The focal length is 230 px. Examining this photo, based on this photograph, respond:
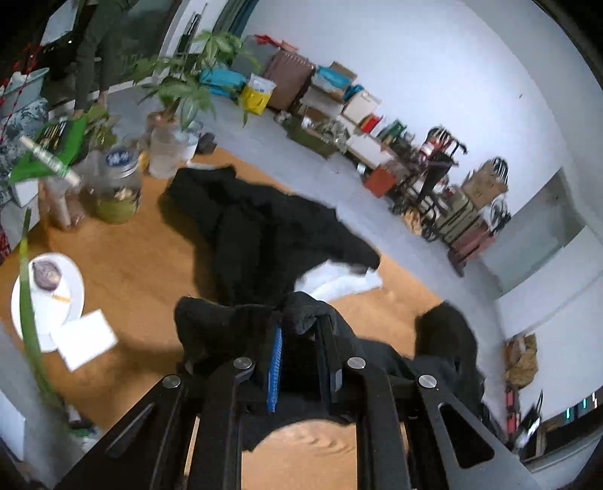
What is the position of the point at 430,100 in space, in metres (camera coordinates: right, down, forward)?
(1.464, -1.769, 1.848)

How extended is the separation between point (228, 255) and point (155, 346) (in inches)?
7.58

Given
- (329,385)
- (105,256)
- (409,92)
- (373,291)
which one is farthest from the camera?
(409,92)

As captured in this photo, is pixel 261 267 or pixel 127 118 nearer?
pixel 261 267

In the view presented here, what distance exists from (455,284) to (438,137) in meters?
1.599

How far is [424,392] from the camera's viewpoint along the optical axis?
57 mm

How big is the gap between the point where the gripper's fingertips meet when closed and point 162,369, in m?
0.269

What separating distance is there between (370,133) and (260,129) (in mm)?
1139

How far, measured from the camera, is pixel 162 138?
0.379 metres

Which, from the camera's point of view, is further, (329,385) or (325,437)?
(325,437)

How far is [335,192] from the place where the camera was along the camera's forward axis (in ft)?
5.870

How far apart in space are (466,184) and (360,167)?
1.521 meters

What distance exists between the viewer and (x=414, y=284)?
0.740 m

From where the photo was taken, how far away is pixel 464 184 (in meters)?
2.379

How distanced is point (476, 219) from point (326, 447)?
10.259 ft

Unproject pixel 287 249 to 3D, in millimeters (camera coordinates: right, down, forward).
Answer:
(-23, -14, 401)

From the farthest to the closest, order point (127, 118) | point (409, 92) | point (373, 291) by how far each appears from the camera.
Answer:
point (409, 92) > point (127, 118) > point (373, 291)

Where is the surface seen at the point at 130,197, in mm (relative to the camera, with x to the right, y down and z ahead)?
(-298, -105, 312)

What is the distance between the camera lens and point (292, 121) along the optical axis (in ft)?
6.569

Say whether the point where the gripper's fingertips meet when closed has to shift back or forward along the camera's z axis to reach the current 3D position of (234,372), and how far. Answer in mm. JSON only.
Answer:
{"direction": "back", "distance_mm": 61}

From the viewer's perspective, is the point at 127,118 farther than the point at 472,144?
No

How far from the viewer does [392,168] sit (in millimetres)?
2123

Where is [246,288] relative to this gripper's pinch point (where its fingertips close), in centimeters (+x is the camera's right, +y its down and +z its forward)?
(-9.0, 1.7, 24.4)

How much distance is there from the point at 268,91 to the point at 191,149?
1904 mm

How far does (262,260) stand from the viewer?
1.307 feet

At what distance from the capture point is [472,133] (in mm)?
1904

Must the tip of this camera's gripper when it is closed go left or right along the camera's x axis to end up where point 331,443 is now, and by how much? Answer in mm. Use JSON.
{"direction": "right", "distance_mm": 56}
